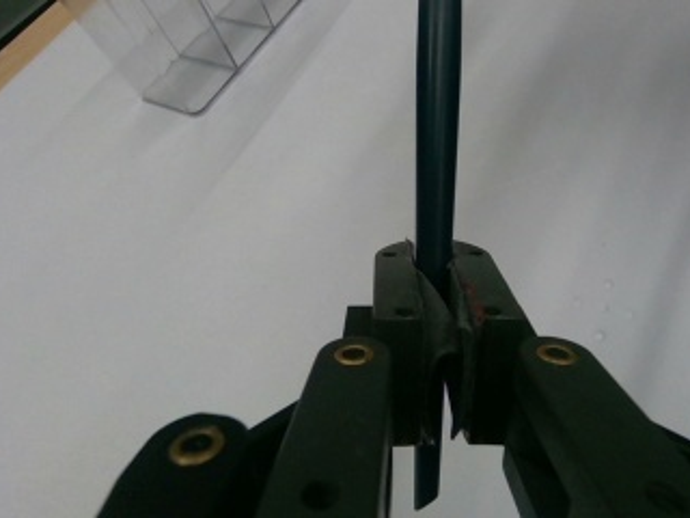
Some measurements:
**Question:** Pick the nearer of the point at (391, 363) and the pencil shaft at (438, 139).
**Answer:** The point at (391, 363), I think.

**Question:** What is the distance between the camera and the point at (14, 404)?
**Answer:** 0.289 meters or so.

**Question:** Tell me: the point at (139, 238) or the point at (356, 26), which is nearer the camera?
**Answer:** Closer: the point at (139, 238)

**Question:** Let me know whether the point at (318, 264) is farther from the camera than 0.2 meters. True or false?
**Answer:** True

